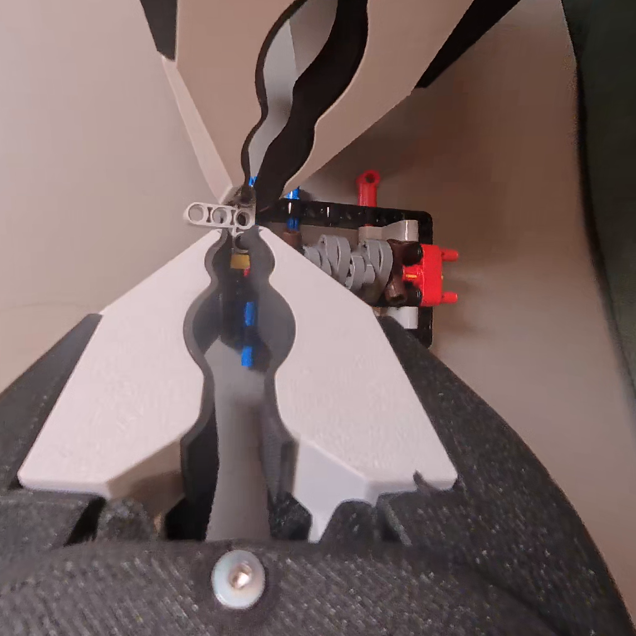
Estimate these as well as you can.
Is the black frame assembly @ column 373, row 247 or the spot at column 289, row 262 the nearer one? The spot at column 289, row 262.
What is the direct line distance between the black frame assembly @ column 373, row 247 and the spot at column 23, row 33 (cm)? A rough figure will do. 14 cm.
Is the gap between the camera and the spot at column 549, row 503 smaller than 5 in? Yes.
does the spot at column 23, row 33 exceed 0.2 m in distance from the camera No.
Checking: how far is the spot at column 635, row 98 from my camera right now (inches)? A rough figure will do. 8 in.
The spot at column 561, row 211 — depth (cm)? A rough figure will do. 24 cm.
